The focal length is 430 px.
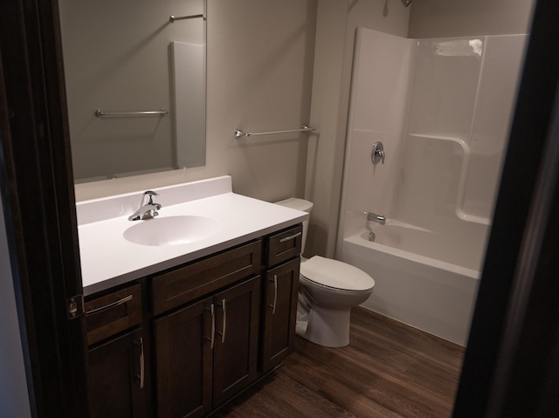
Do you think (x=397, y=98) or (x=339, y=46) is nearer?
(x=339, y=46)

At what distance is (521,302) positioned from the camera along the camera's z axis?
1.00 feet

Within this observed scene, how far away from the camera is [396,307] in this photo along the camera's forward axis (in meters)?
2.81

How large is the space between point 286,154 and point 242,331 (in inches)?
48.2

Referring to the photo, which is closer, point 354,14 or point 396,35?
point 354,14

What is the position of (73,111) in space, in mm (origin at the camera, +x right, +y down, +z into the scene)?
(-796, -378, 1654)

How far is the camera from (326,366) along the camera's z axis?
2318 millimetres

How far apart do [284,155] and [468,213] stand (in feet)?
4.87

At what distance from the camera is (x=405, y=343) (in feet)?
8.45

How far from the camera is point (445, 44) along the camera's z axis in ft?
9.95

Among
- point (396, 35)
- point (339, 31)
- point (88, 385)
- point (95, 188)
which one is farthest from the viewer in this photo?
point (396, 35)

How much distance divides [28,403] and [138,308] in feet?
1.43

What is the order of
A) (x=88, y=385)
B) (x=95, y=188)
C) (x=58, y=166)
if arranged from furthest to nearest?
(x=95, y=188)
(x=88, y=385)
(x=58, y=166)

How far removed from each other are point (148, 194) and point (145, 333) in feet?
2.13

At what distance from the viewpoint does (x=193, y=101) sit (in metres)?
2.08

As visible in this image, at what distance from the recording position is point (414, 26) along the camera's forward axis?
3.22 m

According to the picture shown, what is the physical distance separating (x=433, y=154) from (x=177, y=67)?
6.84 ft

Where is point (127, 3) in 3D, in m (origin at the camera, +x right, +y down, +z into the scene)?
(-0.62, -0.84, 1.74)

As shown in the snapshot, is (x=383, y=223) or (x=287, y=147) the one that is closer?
(x=287, y=147)

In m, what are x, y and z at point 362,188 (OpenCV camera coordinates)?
(0.59, -0.15, 3.04)

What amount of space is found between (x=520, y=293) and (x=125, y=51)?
1.83m

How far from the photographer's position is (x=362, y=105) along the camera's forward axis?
9.16 feet

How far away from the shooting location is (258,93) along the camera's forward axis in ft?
7.87
